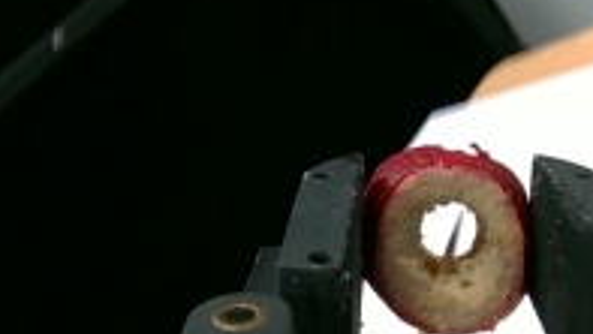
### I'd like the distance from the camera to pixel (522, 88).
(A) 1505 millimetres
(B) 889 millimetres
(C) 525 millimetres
C

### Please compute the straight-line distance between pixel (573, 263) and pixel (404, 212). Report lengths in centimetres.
2.6 centimetres

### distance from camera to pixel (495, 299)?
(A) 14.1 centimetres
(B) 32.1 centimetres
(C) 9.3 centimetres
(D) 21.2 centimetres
C

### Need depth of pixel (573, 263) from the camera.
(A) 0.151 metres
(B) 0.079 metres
B

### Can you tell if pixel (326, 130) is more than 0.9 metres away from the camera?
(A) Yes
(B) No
A

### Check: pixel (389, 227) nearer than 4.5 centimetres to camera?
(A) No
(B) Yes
A

